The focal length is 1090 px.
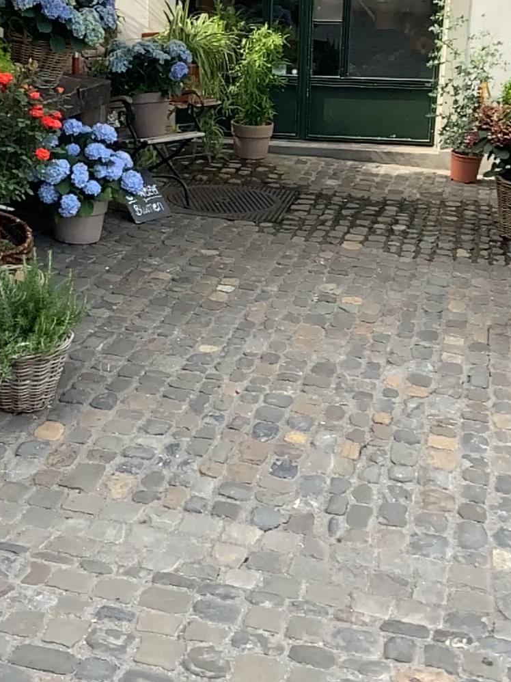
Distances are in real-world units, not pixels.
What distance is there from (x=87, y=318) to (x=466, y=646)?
228 cm

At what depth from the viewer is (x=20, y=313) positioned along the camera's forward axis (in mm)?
3560

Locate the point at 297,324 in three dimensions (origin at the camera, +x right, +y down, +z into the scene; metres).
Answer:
(0.17, -0.07, 4.49)

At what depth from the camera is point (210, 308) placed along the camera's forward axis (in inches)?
181

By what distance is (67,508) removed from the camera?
3054 mm

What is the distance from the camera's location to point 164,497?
10.3 ft

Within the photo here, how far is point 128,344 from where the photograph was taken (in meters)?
4.17

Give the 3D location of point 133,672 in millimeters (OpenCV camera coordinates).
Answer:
(-260, 703, 2396)

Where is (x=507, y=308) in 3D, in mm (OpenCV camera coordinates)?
(1112, -145, 4830)

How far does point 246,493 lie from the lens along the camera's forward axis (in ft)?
10.6

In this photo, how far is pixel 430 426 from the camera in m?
3.72

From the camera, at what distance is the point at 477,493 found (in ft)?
10.9

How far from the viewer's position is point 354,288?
494cm
